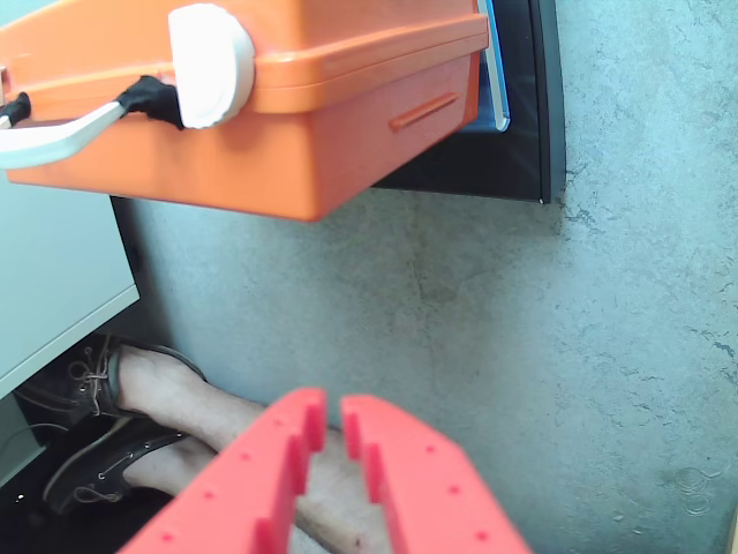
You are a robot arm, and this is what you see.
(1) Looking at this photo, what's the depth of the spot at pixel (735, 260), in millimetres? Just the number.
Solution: 224
